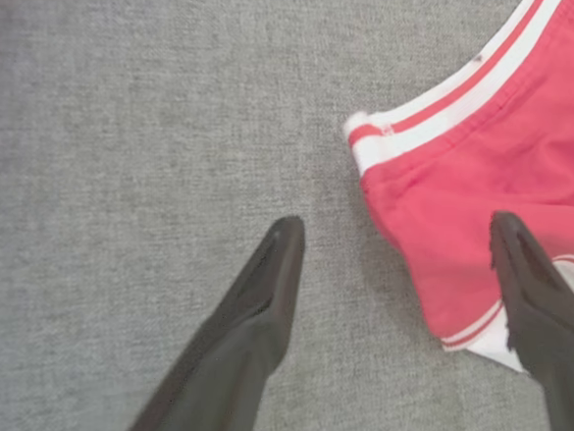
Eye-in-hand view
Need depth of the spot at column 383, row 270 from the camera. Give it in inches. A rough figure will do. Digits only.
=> 6
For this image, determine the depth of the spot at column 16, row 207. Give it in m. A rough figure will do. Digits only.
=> 0.13
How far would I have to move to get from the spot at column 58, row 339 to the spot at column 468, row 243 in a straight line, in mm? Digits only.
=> 112
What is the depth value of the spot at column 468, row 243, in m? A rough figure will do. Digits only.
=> 0.14
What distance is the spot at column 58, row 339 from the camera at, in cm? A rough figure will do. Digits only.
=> 13
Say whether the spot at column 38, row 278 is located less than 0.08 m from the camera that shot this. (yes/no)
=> No.
